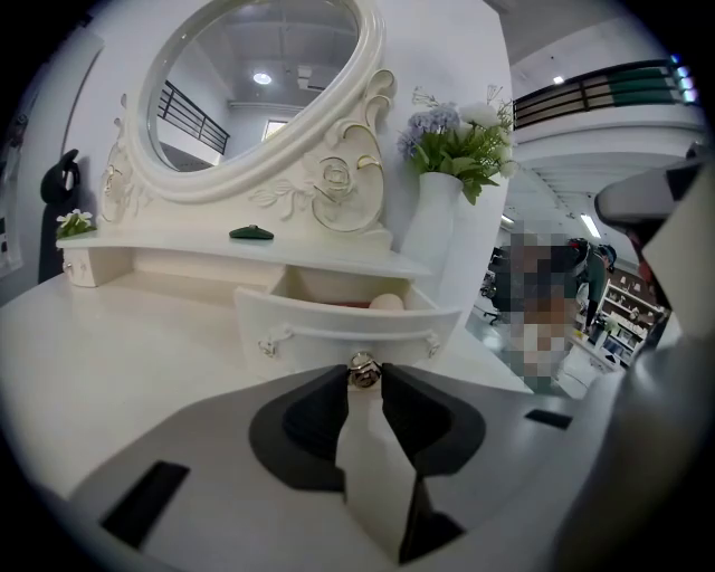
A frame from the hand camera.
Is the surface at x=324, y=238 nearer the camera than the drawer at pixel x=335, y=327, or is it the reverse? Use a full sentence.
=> From the camera's viewpoint, the closer of the surface at x=324, y=238 and the drawer at pixel x=335, y=327 is the drawer at pixel x=335, y=327.
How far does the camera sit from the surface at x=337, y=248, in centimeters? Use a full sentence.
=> The depth at the surface at x=337, y=248 is 23.6 centimeters.
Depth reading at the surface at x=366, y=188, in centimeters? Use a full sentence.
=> The range from the camera to the surface at x=366, y=188 is 25.4 centimeters.
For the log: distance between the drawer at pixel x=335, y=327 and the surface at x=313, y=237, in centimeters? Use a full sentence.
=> The drawer at pixel x=335, y=327 and the surface at x=313, y=237 sit about 20.3 centimeters from each other.
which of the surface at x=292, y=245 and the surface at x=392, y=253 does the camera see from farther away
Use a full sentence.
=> Of the pair the surface at x=292, y=245 and the surface at x=392, y=253, the one farther out is the surface at x=392, y=253.
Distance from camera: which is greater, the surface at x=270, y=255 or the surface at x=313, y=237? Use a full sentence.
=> Of the pair the surface at x=270, y=255 and the surface at x=313, y=237, the one farther out is the surface at x=313, y=237.
